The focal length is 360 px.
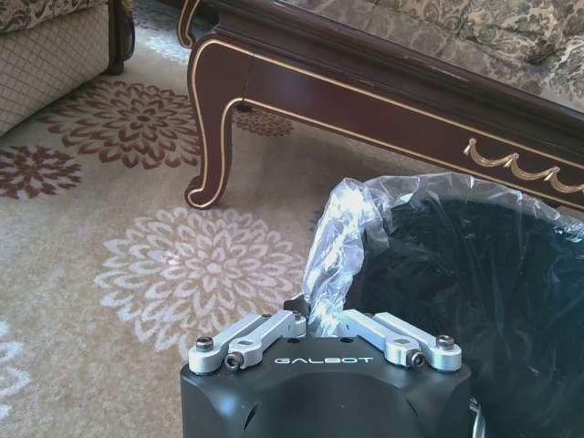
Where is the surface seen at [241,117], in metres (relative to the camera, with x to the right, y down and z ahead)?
(-0.200, -0.416, 1.392)

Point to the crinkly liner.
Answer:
(342, 228)

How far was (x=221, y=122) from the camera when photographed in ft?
2.535

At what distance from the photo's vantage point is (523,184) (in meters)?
0.831

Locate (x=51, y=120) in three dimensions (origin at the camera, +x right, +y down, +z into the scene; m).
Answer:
(-0.678, -0.292, 1.003)

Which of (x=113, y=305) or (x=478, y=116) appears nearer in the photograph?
(x=113, y=305)

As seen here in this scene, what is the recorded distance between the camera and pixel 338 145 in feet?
4.837

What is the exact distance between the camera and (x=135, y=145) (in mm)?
1038

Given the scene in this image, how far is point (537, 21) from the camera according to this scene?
1.945m

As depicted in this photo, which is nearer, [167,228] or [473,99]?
[473,99]

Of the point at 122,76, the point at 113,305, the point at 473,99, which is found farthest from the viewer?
the point at 122,76

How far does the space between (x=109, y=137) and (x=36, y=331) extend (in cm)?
63.8

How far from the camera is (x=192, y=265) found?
2.514 ft

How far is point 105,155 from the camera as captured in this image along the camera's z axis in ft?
3.144

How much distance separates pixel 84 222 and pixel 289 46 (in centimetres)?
55.7

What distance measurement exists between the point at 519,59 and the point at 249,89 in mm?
1986

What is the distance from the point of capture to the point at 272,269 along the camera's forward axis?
829 millimetres

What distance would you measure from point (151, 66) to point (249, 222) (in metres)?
0.999
